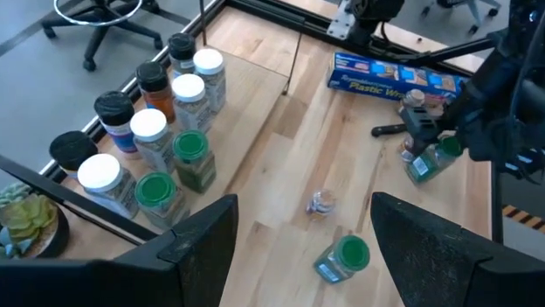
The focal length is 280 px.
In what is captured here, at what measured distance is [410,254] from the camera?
79 millimetres

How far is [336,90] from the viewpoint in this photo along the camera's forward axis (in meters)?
0.650

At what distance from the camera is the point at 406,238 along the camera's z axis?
0.080m

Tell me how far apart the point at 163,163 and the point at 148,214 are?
0.089 meters

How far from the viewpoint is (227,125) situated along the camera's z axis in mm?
509

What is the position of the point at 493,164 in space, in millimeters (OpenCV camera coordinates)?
(472, 24, 593)

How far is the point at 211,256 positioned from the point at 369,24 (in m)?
0.724

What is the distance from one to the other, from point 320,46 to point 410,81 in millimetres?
239

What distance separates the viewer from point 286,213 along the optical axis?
0.484 meters

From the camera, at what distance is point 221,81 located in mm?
469

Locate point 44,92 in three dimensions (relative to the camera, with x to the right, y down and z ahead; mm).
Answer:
(-1190, -319, 1477)

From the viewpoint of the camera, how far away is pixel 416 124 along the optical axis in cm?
41.8

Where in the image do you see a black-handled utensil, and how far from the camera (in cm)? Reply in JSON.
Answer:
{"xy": [392, 129], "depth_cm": 59.6}

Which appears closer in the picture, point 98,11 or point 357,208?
point 357,208

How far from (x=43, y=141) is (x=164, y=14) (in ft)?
3.612

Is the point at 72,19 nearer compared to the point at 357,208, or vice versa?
the point at 357,208

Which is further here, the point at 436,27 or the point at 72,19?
the point at 436,27

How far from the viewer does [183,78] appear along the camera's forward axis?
1.348 ft
